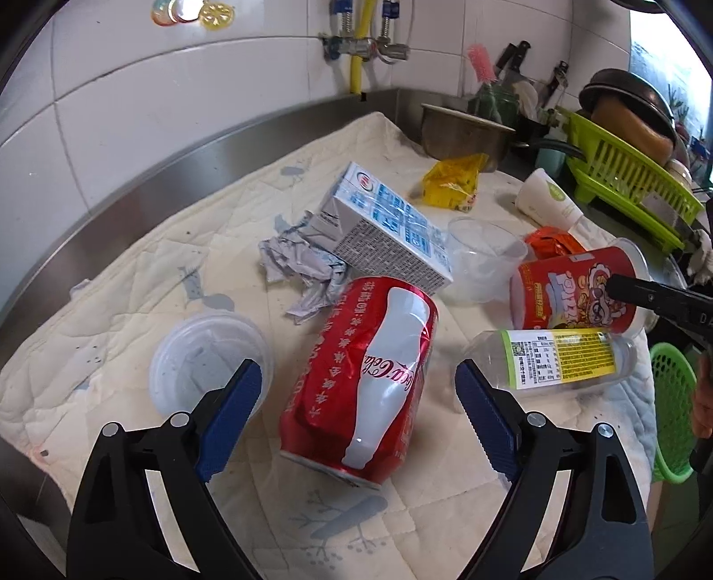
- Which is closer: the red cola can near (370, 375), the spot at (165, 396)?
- It looks like the red cola can near (370, 375) is nearer.
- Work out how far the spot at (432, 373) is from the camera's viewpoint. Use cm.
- About 18.0 cm from the camera.
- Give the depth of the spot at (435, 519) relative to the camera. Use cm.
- It's 11.1 cm away.
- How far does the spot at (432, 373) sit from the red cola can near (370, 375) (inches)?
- Around 3.2 in, point to point.
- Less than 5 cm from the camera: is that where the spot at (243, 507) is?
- no
